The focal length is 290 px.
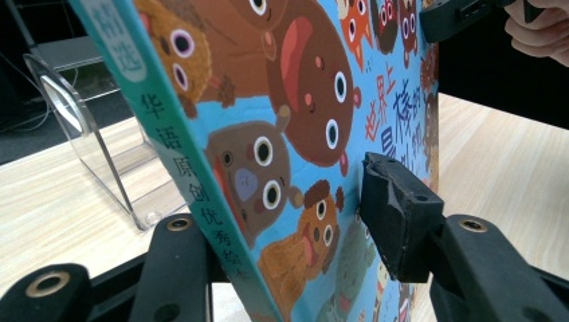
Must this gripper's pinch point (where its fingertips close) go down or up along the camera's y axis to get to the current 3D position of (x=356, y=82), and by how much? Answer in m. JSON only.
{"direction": "up", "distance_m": 0.035}

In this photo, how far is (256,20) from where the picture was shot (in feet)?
0.201

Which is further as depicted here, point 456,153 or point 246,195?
point 456,153

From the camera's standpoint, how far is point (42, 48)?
1.526 meters

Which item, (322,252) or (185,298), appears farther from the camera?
(322,252)

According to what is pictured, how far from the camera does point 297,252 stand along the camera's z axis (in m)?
0.074

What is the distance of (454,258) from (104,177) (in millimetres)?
309

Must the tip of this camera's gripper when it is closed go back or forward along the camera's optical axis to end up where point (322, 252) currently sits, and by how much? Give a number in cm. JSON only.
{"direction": "back", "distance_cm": 2.9}

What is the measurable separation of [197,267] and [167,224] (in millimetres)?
19

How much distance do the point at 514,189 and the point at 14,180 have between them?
0.587m

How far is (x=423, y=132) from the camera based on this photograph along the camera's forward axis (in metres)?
0.223

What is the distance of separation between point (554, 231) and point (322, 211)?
33.2cm

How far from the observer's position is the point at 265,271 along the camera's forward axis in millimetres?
64

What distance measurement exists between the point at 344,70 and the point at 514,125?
487 mm

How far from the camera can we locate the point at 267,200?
64mm

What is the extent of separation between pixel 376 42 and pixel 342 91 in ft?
0.165

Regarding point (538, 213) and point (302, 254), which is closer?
point (302, 254)

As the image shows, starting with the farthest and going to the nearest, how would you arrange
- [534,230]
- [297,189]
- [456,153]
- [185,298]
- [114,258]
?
[456,153]
[534,230]
[114,258]
[297,189]
[185,298]

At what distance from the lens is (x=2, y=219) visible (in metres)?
0.297

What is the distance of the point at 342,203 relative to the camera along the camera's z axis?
0.095m

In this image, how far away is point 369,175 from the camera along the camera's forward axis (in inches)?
3.71

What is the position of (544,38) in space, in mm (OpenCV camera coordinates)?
(204, -97, 228)

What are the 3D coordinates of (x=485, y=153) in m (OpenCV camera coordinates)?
(0.269, -0.010, 0.388)

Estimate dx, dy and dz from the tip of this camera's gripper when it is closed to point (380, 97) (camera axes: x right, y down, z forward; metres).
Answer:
(0.036, -0.038, 0.026)

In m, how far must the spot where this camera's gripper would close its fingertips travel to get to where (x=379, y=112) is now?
0.052

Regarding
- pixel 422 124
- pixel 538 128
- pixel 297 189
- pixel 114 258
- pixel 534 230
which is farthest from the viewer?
pixel 538 128

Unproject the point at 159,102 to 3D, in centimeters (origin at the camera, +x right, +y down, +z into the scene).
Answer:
(-2.0, -0.9, 4.6)
